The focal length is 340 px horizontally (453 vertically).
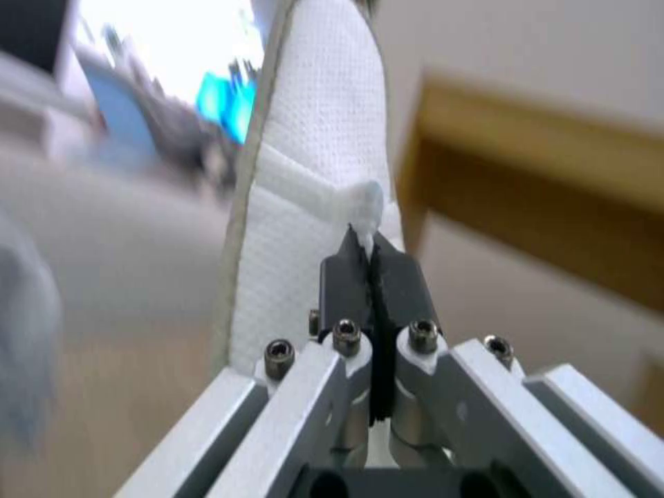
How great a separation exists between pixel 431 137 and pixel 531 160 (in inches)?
9.00

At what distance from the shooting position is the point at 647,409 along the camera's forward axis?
0.846 meters

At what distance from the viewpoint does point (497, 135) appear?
2.474 feet

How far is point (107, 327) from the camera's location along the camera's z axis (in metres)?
0.956

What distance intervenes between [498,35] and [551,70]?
0.785 ft

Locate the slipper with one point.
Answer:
(304, 207)

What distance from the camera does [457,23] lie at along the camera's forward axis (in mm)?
1459

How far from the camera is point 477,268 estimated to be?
1.353 meters

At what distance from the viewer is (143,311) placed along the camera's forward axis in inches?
44.32

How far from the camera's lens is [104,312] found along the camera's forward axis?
1020 millimetres

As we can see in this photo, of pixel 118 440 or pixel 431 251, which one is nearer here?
pixel 118 440

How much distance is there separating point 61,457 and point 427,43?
5.375ft

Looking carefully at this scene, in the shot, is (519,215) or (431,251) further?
(431,251)

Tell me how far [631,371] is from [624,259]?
17.13 inches

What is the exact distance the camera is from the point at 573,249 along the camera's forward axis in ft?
3.094

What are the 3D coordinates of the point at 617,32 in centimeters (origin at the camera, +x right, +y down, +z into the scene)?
(102.7, -58.6, 118.5)

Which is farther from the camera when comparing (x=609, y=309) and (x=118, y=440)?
(x=609, y=309)

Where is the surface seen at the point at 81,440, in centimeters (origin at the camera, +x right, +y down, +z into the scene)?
(-47.4, 27.2, 61.5)
